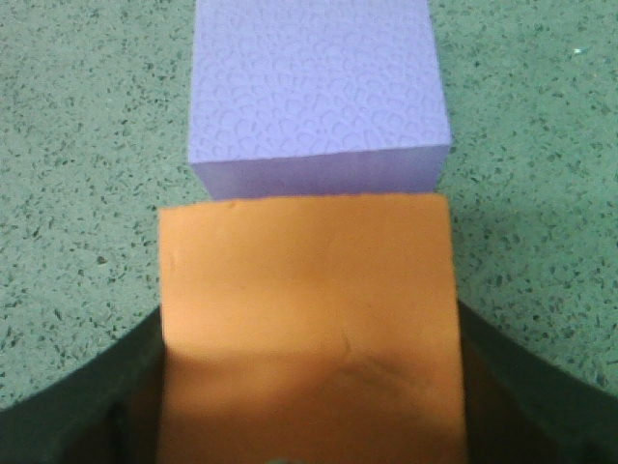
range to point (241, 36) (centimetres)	12.3
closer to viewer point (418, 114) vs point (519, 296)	point (418, 114)
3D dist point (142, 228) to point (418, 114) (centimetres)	10.8
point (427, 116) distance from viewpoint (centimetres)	10.8
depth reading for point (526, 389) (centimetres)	7.3
